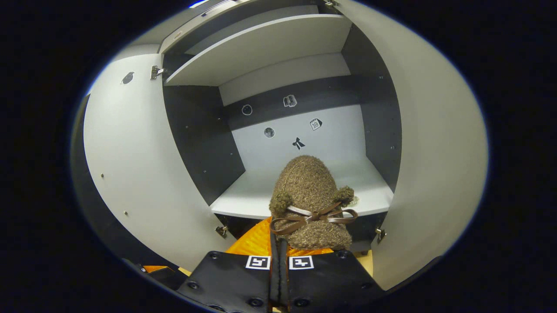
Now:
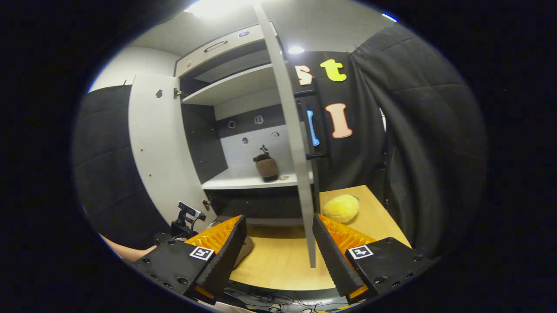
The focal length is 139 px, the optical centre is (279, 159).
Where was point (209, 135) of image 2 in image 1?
[214, 128]
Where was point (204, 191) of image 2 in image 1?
[216, 215]
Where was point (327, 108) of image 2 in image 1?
hidden
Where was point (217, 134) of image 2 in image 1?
[226, 124]
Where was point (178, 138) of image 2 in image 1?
[160, 141]
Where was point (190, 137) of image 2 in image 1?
[182, 135]
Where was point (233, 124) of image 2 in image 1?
[250, 109]
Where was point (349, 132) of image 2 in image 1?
hidden
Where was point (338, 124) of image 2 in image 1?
hidden
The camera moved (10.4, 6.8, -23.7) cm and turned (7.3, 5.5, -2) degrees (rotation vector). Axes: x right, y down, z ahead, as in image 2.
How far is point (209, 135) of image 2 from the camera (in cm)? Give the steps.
Match in image 1: (214, 128)
Lens distortion: too large to triangulate
Depth by eye ≈ 67.7 cm
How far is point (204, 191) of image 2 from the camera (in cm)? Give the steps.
Match in image 1: (216, 215)
Lens distortion: too large to triangulate
Depth by eye ≈ 56.2 cm
